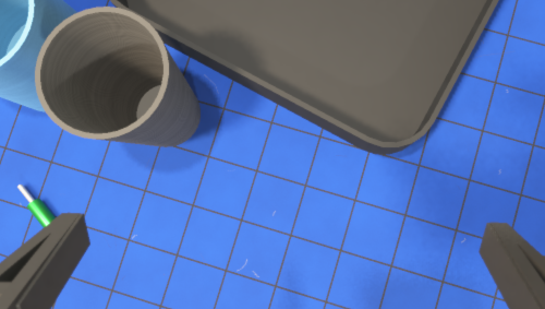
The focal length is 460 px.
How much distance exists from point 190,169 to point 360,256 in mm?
144

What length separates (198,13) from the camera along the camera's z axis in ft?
1.22

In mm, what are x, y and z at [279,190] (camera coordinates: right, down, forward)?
(6, 27, 350)

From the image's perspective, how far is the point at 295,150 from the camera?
35.3 cm

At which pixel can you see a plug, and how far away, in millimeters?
(37, 208), 357 millimeters

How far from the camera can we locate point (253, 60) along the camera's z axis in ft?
1.19

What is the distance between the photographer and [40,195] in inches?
14.53

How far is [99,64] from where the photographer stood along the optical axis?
1.003 ft

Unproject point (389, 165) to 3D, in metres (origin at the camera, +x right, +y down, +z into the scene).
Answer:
(0.089, 0.008, 0.344)

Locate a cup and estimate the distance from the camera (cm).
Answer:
(114,81), 32.8 cm

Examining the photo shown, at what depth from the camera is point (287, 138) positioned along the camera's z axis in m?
0.35

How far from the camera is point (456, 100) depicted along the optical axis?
1.131ft

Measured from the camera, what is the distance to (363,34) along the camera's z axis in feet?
1.17
